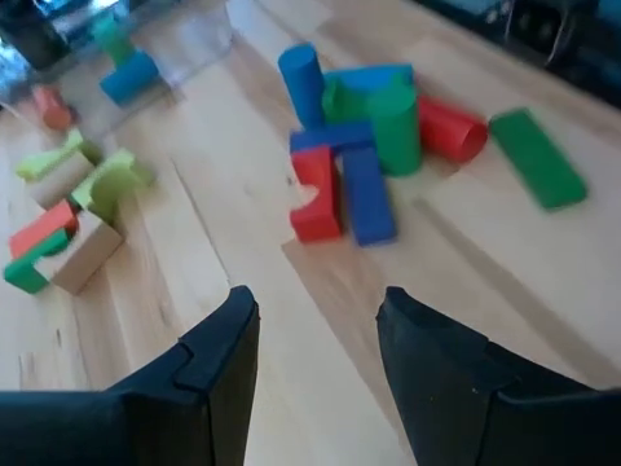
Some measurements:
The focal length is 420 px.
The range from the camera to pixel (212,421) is 2.3 in.
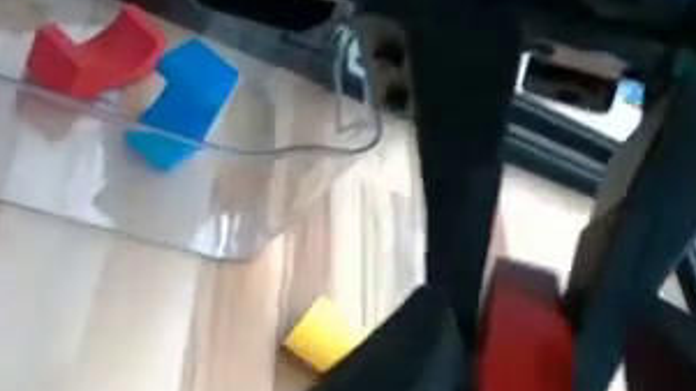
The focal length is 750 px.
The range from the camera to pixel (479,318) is 5.1 in.
